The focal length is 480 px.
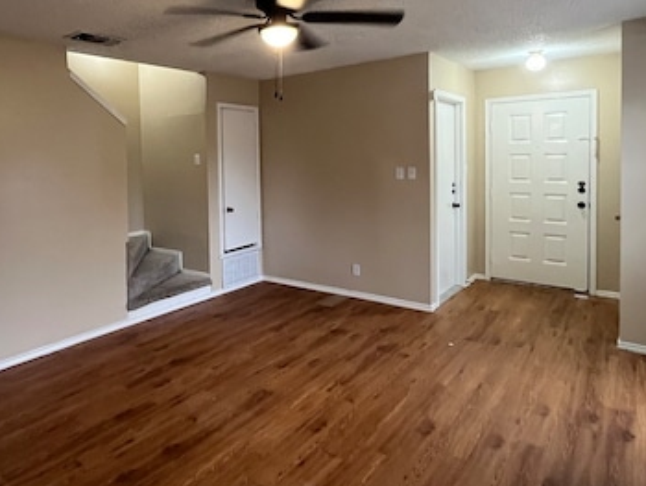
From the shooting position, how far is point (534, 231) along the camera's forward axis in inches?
233

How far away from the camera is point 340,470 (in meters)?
2.61

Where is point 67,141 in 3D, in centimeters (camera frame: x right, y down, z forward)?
(-212, -83, 354)

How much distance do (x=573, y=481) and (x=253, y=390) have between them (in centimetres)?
172

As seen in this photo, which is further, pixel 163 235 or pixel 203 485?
pixel 163 235

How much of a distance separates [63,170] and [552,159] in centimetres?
499

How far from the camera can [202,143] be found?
5011 millimetres

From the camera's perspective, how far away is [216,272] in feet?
17.5

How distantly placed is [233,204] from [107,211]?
1695mm

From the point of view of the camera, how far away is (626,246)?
4192mm

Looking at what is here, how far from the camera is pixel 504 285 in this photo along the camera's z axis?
609cm

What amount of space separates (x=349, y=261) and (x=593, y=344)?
2141mm

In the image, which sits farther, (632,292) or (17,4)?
(632,292)

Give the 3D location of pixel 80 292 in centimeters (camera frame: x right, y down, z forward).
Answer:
(-209, 43, 385)

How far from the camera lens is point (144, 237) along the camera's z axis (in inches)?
217

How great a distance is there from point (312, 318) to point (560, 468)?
2348 mm

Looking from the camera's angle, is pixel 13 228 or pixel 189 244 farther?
pixel 189 244

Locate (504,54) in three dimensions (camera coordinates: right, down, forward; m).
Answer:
(1.71, -1.88, 4.92)

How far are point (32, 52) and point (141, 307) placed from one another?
2494 millimetres

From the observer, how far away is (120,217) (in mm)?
4094

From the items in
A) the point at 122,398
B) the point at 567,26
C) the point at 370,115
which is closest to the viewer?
the point at 122,398

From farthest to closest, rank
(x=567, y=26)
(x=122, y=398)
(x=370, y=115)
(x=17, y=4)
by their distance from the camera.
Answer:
(x=370, y=115)
(x=567, y=26)
(x=122, y=398)
(x=17, y=4)

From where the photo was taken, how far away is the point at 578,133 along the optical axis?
18.0 ft
